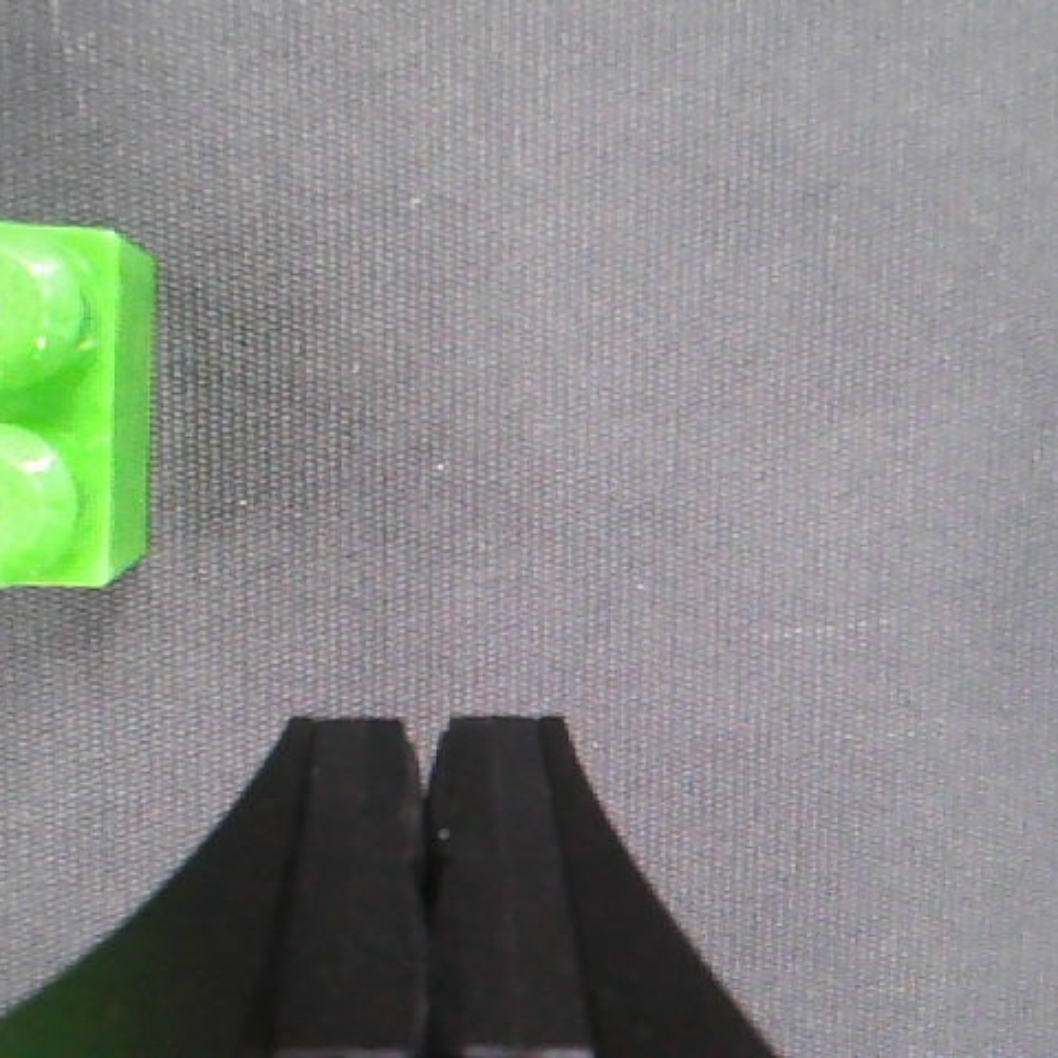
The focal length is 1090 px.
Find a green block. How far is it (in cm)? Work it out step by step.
Pixel: (27, 314)
Edges: (20, 582), (33, 225)
Size in pixels = sqrt((33 - 20)^2 + (582 - 225)^2) = 357 px
Real size ≈ 5.9 cm
Distance = focal length * real size / size in pixels = 1090 * 5.9 / 357 = 18.0 cm
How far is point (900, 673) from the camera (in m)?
0.233
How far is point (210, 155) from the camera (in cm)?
22.3
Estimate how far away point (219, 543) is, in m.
0.229
